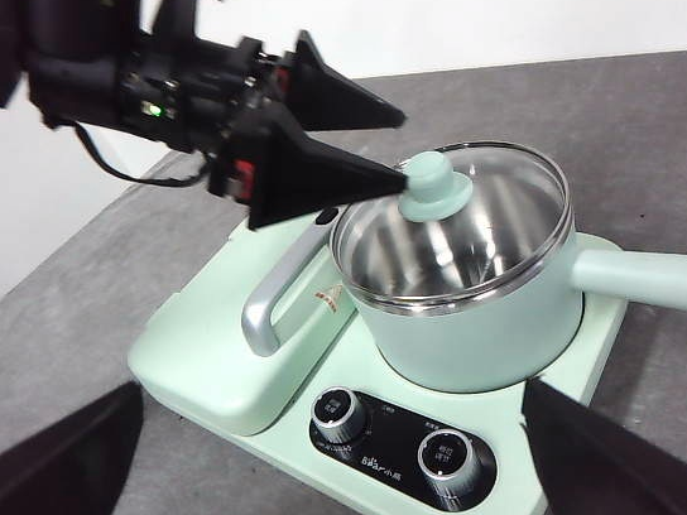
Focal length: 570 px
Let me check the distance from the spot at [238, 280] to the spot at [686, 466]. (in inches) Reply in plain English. The actual distance between the spot at [238, 280] and the spot at [686, 466] is close to 17.7 in.
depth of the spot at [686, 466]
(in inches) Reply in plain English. The depth at the spot at [686, 466] is 3.4 in.
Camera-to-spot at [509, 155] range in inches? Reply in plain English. Relative to the camera, the spot at [509, 155] sits at a depth of 15.6 in.
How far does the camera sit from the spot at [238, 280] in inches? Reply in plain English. The depth of the spot at [238, 280] is 20.1 in.
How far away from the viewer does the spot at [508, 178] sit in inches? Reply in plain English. The depth of the spot at [508, 178] is 15.4 in.
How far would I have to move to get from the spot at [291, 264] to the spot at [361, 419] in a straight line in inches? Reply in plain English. The distance from the spot at [291, 264] to the spot at [361, 419] is 5.1 in.
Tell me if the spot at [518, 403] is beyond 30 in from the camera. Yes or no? No.
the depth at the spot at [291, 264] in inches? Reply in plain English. The image puts the spot at [291, 264] at a depth of 17.3 in.
